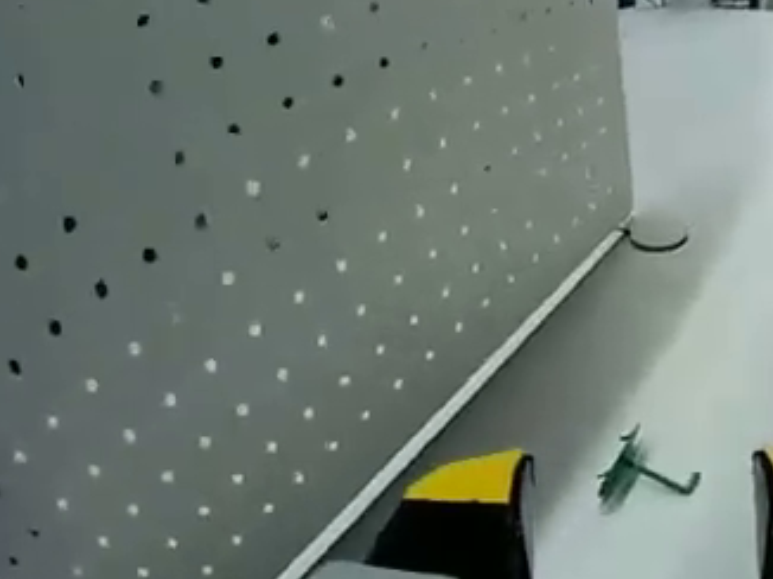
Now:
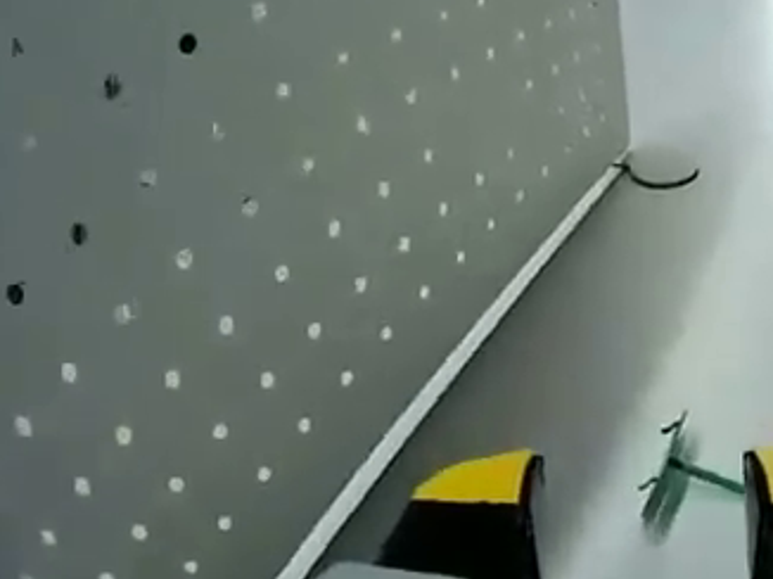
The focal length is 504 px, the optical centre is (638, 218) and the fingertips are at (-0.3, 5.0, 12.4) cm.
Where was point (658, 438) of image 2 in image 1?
[624, 460]
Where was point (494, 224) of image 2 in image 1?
[514, 279]
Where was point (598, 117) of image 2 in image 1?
[604, 190]
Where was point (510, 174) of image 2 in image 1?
[528, 241]
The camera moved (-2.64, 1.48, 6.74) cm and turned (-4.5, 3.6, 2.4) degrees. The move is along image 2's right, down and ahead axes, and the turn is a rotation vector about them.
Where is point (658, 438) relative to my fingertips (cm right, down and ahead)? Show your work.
In image 1: (624, 460)
Lens distortion: large, but it has little effect on this depth
Without the rotation = (624, 460) rotated by (4.5, -3.6, -2.4) degrees = (602, 415)
Shift in x = 602 - 658 = -56 px
Pixels from centre = 602 - 638 = -36 px
Depth = (focal length * move right - pixels from centre * move ahead) / shift = (504 * (-2.64) - (-36) * 6.74) / (-56) = (-1330.56 - (-242.64)) / (-56) = -1087.92 / (-56) = 19.4 cm
Right of the camera ~ 0.8 cm
Down from the camera ~ 9.1 cm
From the fingertips = (right, down, depth) - fingertips = (0.8, 9.1, 19.4) - (-0.3, 5.0, 12.4) = (1.1, 4.1, 7.0) cm
Would closing now pinch that exact spot? no
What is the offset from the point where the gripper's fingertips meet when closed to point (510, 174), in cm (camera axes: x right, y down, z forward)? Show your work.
In image 1: (528, 241)
Lens distortion: small
Without the rotation = (528, 241) rotated by (4.5, -3.6, -2.4) degrees = (495, 207)
Shift in y = 207 - 174 = 33 px
Pixels from centre = 207 - 218 = -11 px
Depth = (focal length * move down - pixels from centre * move ahead) / shift = (504 * 1.48 - (-11) * 6.74) / 33 = (745.92 - (-74.14)) / 33 = 820.06 / 33 = 24.9 cm
Right of the camera ~ -6.5 cm
Down from the camera ~ -2.2 cm
From the fingertips = (right, down, depth) - fingertips = (-6.5, -2.2, 24.9) - (-0.3, 5.0, 12.4) = (-6.2, -7.2, 12.5) cm
Would closing now pinch that exact spot? no
